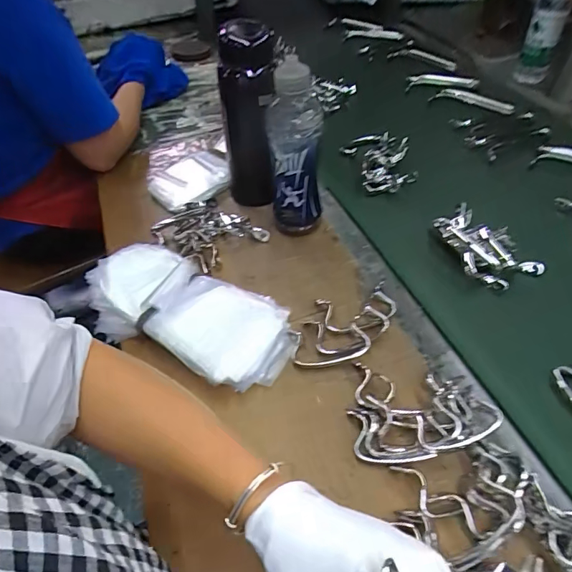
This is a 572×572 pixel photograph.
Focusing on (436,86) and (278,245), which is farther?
(436,86)

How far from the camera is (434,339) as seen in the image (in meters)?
0.497

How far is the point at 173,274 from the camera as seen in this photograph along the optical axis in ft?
1.748

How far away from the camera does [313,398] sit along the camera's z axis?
45.9 centimetres

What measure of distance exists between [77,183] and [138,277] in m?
0.347

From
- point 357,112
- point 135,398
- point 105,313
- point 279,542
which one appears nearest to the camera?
point 279,542

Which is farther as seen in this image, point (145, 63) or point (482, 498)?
point (145, 63)

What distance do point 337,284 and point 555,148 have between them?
0.487 m

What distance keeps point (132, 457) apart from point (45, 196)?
1.981 ft

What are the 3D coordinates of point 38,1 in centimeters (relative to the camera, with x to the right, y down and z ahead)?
(-32.8, -37.8, 58.0)

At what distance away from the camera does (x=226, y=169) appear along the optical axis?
2.399 ft

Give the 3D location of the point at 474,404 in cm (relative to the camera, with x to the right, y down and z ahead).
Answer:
(18.1, 11.4, 41.9)

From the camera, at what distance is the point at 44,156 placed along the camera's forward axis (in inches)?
28.45

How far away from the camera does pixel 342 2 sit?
1.355m

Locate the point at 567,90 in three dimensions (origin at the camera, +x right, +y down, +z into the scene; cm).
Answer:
(60.6, -42.1, 94.1)

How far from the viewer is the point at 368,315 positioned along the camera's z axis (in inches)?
19.98

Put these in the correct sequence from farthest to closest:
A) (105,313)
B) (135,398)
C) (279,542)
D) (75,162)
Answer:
(75,162) > (105,313) > (135,398) > (279,542)

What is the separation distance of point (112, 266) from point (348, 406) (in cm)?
32.1

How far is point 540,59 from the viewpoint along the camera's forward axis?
94.0cm

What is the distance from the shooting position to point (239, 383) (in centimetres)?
45.9

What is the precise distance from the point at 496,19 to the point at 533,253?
870 mm

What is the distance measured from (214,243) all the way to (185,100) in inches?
18.94
